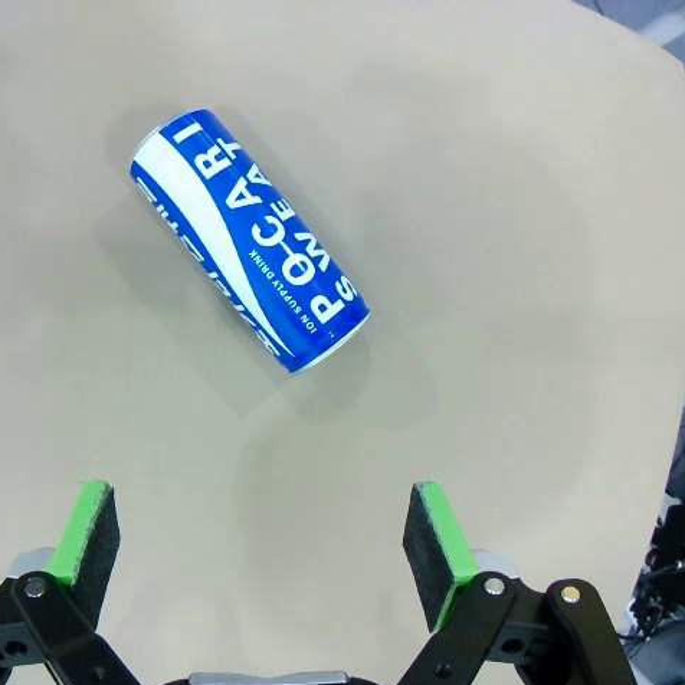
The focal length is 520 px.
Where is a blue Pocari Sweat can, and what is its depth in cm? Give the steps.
Location: (193, 171)
Opposite edges: (206, 271), (288, 205)
Size in pixels = √((288 − 206)² + (271 − 205)²) = 105 px
Actual size ≈ 4.9 cm
Distance from the camera = focal length × actual size / size in pixels = 520 × 4.9 / 105 = 24.3 cm
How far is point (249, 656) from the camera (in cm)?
29.5
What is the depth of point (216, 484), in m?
0.285
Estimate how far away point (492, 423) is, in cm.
28.9
